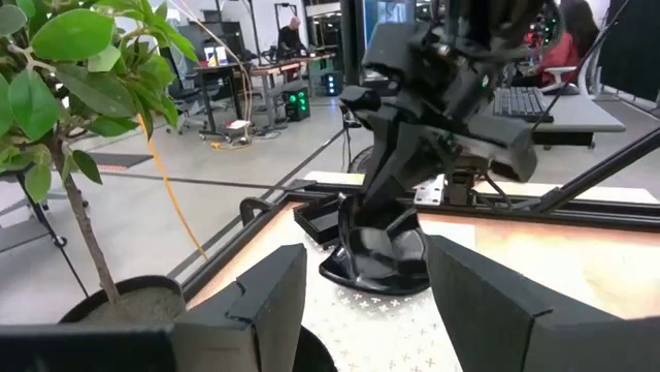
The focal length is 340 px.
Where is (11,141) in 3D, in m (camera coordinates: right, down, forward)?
(-0.254, -0.038, 0.261)

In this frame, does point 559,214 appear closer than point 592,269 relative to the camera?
No

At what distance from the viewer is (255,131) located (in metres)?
5.022

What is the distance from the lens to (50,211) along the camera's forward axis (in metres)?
3.094

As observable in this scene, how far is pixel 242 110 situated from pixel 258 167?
2009mm

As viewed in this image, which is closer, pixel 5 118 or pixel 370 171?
pixel 5 118

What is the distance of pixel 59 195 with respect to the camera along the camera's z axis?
3282 millimetres

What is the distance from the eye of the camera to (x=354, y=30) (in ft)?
3.460

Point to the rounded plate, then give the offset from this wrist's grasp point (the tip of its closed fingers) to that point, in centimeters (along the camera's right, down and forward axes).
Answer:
(376, 261), offset (2.6, 4.0, 16.1)

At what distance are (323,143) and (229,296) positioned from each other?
166.44 inches

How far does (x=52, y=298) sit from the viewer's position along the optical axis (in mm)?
1933

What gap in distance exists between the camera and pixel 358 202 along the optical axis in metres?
0.283

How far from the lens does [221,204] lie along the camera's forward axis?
9.665 ft

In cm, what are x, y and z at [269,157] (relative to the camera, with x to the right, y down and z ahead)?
(-74.8, -37.1, 398.0)

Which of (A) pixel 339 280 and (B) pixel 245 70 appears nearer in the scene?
(A) pixel 339 280

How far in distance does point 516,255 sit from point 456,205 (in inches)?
6.35

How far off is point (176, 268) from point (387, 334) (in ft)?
7.119

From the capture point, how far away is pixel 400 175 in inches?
10.53
